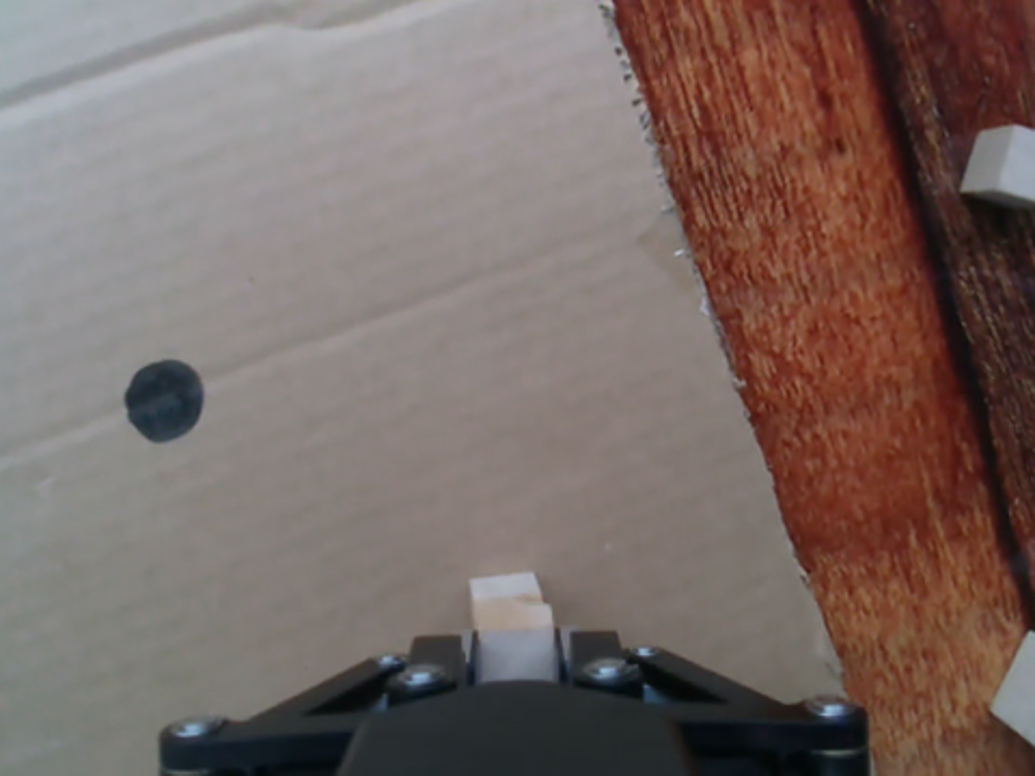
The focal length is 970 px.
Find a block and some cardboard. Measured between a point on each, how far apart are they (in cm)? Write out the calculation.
Block: pixel (1016, 164), depth ≈ 28.6 cm
Cardboard: pixel (326, 205), depth ≈ 27.5 cm
Gap across the image ≈ 20.0 cm
Depth gap = 28.6 - 27.5 = 1.1 cm
Distance = √(gap across the image² + depth gap²) = √(20.0² + 1.1²) = 20.0 cm
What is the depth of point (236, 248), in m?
0.273
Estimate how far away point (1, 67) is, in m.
0.262
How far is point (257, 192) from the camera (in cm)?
27.2
